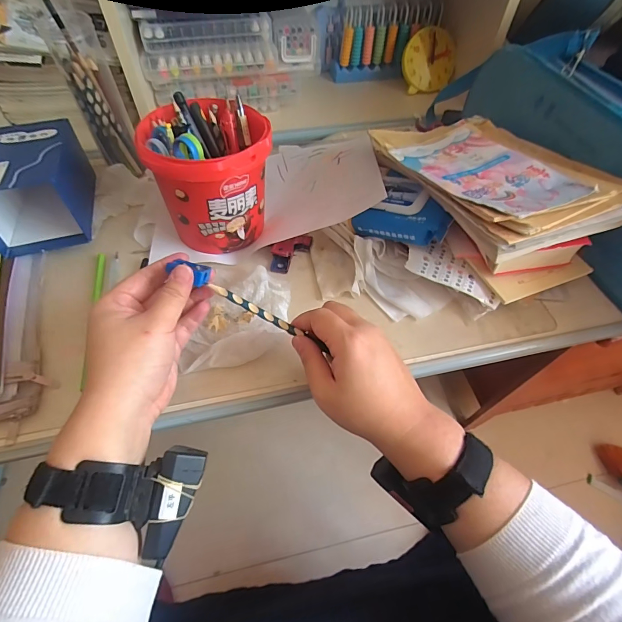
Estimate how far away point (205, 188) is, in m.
0.358
